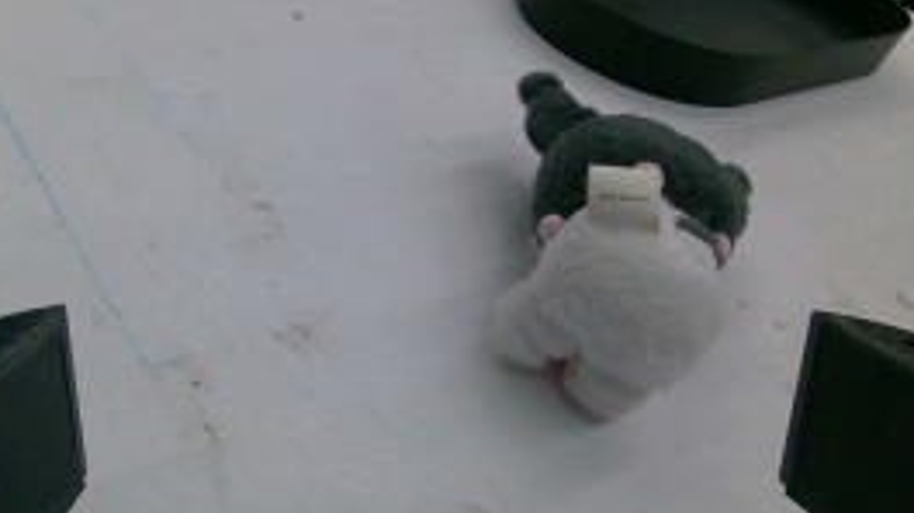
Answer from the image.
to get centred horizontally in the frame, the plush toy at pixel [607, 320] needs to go left.
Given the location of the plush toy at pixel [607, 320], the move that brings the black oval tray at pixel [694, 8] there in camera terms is 0.154 metres left, 0.192 metres down and 0.293 metres back.
